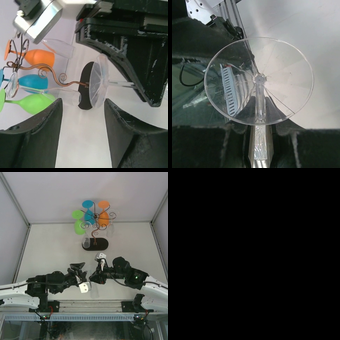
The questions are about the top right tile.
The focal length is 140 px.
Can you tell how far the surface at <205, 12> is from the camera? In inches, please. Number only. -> 14.1
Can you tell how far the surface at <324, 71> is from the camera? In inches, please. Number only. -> 13.8
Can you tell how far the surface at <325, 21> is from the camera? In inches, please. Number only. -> 15.6
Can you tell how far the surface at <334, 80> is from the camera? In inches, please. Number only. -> 13.2
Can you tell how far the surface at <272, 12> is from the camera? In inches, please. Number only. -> 19.4
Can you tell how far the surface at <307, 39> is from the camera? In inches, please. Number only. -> 15.8
